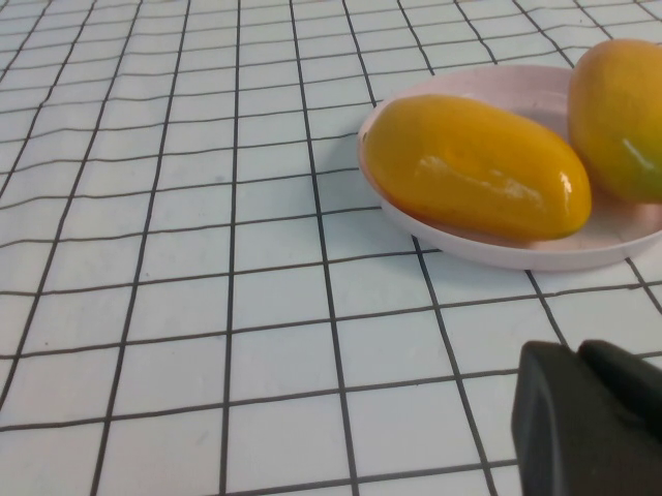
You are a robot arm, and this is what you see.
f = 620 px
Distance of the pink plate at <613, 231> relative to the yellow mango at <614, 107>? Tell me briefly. About 0.060 m, straight-line.
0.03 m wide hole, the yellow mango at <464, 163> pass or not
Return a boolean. False
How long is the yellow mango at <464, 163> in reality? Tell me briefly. close to 0.113 m
